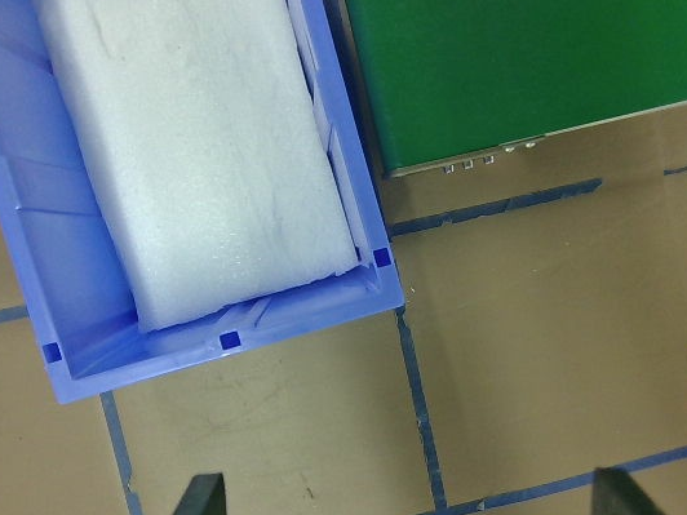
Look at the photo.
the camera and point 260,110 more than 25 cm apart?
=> Yes
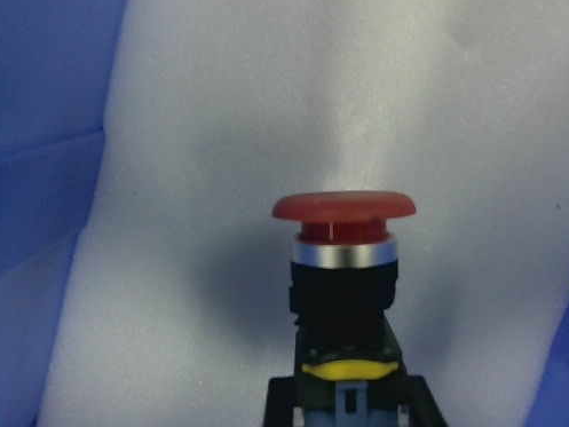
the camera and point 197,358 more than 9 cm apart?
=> Yes
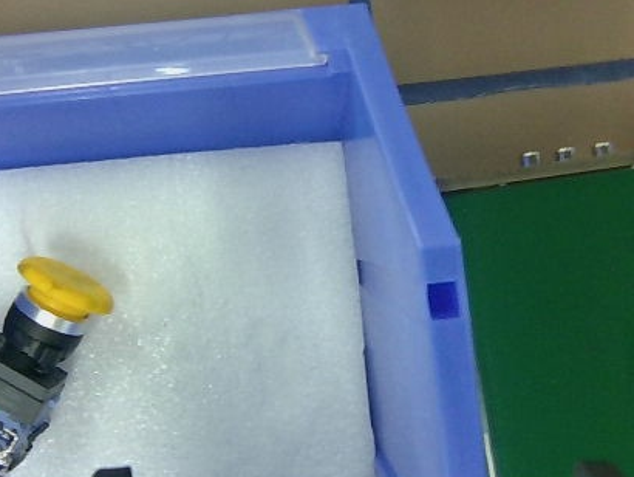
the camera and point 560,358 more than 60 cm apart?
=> No
